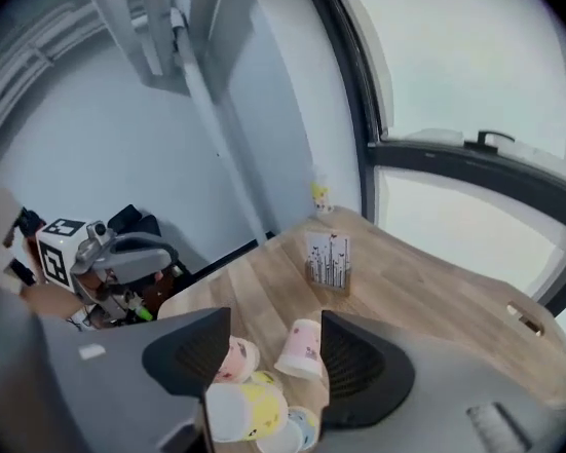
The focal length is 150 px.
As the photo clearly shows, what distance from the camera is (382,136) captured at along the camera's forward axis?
547mm

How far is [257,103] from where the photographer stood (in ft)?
2.146

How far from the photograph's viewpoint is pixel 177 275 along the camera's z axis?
0.993m

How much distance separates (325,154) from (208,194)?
3.922ft

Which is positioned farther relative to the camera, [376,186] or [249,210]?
[249,210]

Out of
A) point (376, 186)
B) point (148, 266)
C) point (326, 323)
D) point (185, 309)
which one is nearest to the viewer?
point (326, 323)

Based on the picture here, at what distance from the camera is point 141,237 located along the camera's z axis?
175mm

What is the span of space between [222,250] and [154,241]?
156.5 centimetres

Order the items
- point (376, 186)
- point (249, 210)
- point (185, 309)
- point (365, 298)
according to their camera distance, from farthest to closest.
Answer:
point (249, 210) → point (376, 186) → point (185, 309) → point (365, 298)

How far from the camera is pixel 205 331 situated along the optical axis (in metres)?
0.057

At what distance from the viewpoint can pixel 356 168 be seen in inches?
26.02

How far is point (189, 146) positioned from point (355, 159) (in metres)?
1.316

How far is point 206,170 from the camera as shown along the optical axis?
129.2cm

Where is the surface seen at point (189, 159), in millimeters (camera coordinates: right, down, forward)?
(-822, -603, 1191)

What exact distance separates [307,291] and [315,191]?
0.327 m

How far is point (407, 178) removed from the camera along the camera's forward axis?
1.783 feet

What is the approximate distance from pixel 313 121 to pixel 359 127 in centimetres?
22.0

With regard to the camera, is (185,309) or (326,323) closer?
(326,323)

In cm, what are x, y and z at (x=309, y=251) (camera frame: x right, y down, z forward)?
(5.7, 5.2, 32.5)

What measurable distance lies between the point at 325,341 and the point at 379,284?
11.24 inches

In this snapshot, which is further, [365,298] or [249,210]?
[249,210]

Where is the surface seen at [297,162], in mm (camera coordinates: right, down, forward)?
(62, -272, 638)

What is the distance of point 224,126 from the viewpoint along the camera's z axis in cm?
104.3
